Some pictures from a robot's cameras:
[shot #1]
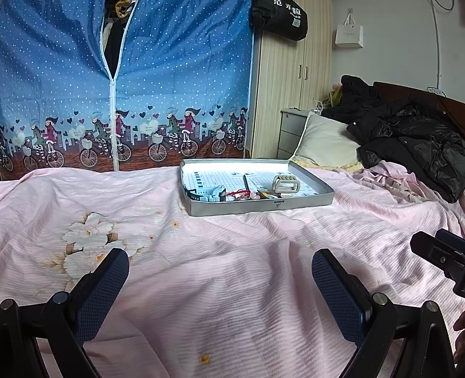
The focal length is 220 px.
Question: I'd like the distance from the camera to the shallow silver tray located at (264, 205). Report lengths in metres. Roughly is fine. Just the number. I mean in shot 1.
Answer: 0.45

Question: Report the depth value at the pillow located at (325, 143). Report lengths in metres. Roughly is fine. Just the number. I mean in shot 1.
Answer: 0.95

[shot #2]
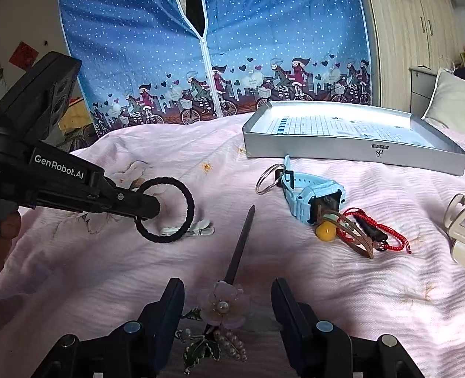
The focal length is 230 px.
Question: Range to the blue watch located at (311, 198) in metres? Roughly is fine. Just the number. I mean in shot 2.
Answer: 0.20

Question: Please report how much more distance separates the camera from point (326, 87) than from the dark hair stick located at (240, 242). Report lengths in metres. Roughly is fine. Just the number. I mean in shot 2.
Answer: 0.73

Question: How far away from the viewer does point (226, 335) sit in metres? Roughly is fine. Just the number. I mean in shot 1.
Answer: 0.18

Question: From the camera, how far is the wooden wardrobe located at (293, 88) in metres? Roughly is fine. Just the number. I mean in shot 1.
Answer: 1.38

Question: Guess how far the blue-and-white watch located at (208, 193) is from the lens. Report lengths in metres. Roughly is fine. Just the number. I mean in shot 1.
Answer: 0.47

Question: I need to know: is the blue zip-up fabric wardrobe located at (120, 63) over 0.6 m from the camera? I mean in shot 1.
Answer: Yes.

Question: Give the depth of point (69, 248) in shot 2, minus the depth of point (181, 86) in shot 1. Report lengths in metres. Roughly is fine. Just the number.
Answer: -0.79

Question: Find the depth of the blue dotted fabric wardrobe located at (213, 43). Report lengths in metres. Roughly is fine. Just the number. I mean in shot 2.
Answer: 0.87

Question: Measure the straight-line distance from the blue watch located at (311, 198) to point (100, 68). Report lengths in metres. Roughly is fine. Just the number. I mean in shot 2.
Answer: 1.28

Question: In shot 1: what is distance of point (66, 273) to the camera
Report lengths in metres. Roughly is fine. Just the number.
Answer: 0.22

